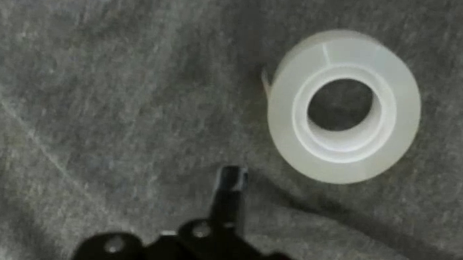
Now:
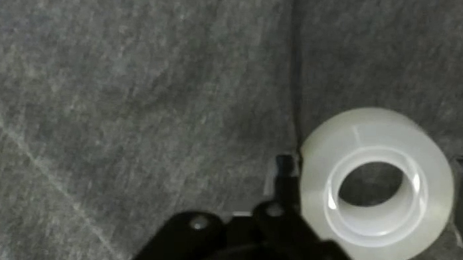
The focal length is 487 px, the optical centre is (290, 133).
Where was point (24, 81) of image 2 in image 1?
out of view
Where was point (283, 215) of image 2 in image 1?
on the gripper
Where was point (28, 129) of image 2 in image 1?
out of view
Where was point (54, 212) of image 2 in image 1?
[13, 145]
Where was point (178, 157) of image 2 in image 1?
[132, 86]
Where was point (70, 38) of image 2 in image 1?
out of view
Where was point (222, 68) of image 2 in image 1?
out of view
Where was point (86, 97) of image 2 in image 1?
[38, 25]
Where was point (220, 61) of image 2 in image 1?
out of view
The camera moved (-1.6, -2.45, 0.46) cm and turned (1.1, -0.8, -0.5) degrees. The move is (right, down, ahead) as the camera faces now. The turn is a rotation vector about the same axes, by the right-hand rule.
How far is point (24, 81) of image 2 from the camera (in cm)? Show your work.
Match in image 1: out of view, so can't triangulate
Depth by eye: about 17.5 cm
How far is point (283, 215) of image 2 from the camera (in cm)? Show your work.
Match in image 1: it moves with the camera, so can't triangulate
Depth by eye: about 12.2 cm
